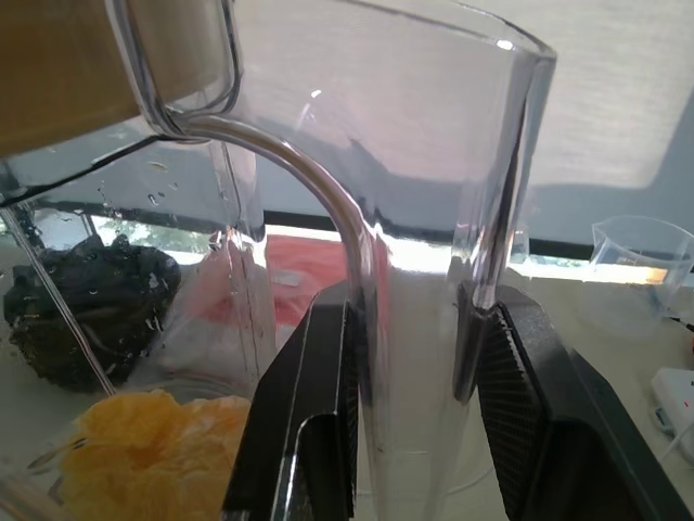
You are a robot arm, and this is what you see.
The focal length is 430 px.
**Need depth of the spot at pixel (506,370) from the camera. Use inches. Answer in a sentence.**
The camera sees the spot at pixel (506,370) at a depth of 2.7 in.

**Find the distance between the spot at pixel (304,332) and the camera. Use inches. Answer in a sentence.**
The depth of the spot at pixel (304,332) is 2.8 in.

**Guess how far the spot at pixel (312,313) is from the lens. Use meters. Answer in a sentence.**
From the lens, the spot at pixel (312,313) is about 0.075 m away.

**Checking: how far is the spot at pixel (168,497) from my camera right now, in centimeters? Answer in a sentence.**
In this image, the depth of the spot at pixel (168,497) is roughly 10.6 cm.

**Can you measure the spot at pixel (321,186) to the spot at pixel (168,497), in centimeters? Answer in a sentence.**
The distance of the spot at pixel (321,186) from the spot at pixel (168,497) is about 8.9 cm.

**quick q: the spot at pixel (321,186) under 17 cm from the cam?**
Yes

